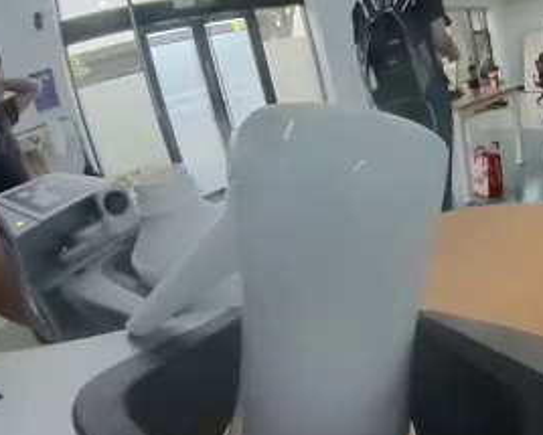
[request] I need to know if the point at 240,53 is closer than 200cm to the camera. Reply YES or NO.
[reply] NO
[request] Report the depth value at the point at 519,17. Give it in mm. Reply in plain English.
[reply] The point at 519,17 appears at a camera distance of 4898mm.
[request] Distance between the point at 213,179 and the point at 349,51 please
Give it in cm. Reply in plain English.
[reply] Going straight from the point at 213,179 to the point at 349,51 covers 306.5cm.
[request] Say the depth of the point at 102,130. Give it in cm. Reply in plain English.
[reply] Relative to the camera, the point at 102,130 sits at a depth of 374.4cm.
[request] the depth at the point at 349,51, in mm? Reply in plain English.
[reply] Seen from the camera, the point at 349,51 lies at a depth of 4506mm.
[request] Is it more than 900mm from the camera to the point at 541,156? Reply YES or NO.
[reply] YES
